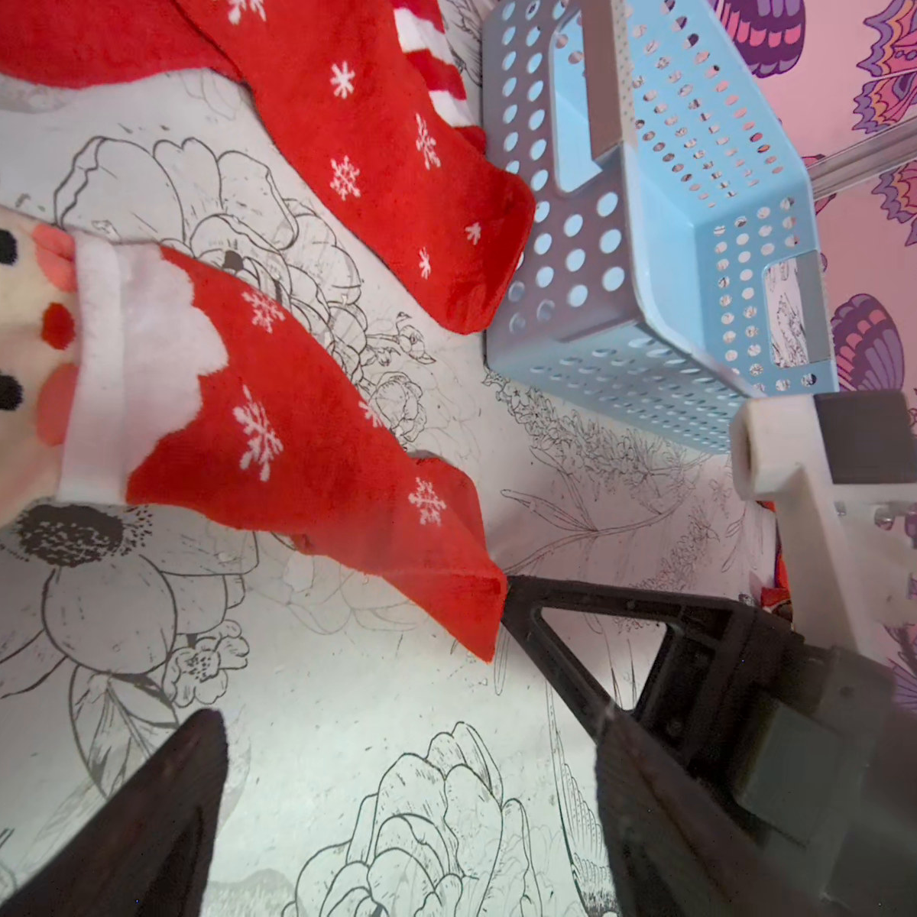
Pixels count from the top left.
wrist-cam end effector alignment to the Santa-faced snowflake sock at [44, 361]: 91 millimetres to the left, then 49 millimetres up.
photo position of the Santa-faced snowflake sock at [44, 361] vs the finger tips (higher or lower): Higher.
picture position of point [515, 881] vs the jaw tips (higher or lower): Lower.
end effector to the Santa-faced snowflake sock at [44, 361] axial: 60 millimetres.
